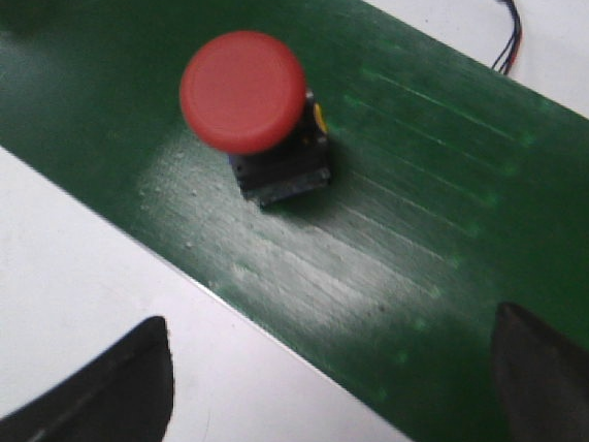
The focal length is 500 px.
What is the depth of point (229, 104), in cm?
15.5
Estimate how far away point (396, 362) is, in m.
0.200
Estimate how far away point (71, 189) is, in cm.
22.9
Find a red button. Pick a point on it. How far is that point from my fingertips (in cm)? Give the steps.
Where the fingertips would meet: pixel (336, 348), depth ≈ 11.7 cm
Red button: pixel (243, 88), depth ≈ 15.6 cm
Forward = object depth - fingertip depth = 15.6 - 11.7 = 3.9 cm
Right of the fingertips ≈ -2.8 cm
Down from the fingertips ≈ -7.0 cm
Total distance = √(forward² + right² + down²) = √(3.9² + (-2.8)² + (-7.0)²) = 8.5 cm
